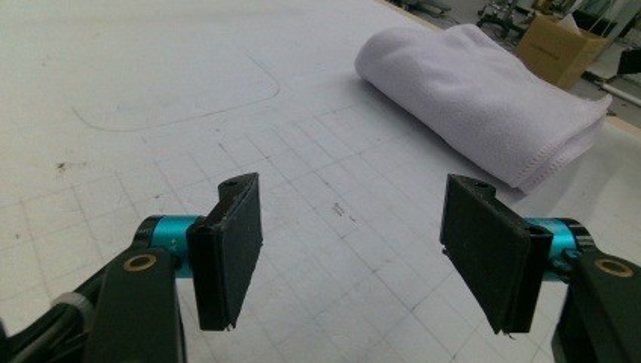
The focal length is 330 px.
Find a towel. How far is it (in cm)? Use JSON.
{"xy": [522, 126], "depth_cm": 21.8}
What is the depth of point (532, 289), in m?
0.07
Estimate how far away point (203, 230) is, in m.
0.07
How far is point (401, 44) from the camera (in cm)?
26.2
